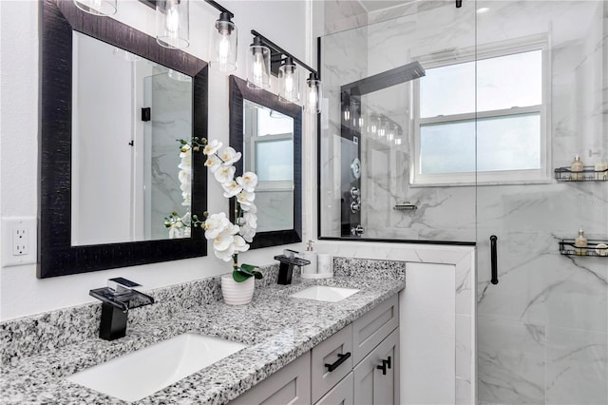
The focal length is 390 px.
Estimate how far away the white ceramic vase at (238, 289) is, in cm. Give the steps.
Opposite edges: (221, 289), (254, 289)
Actual span ≈ 12.8 cm
Span in pixels = 254 − 221 = 33 px
Distance = focal length × actual span ÷ span in pixels = 390 × 12.8 ÷ 33 = 151.3 cm
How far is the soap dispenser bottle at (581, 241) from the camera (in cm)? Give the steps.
Opposite edges: (581, 228), (581, 255)
Actual span ≈ 14.5 cm
Span in pixels = 255 − 228 = 27 px
Distance = focal length × actual span ÷ span in pixels = 390 × 14.5 ÷ 27 = 209.4 cm
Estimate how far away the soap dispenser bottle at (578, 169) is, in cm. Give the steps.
Opposite edges: (577, 154), (577, 181)
Actual span ≈ 14.1 cm
Span in pixels = 181 − 154 = 27 px
Distance = focal length × actual span ÷ span in pixels = 390 × 14.1 ÷ 27 = 203.7 cm
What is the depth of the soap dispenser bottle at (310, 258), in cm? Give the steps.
Opposite edges: (310, 239), (308, 276)
Actual span ≈ 19.8 cm
Span in pixels = √((310 − 308)² + (276 − 239)²) = 37 px
Distance = focal length × actual span ÷ span in pixels = 390 × 19.8 ÷ 37 = 208.7 cm
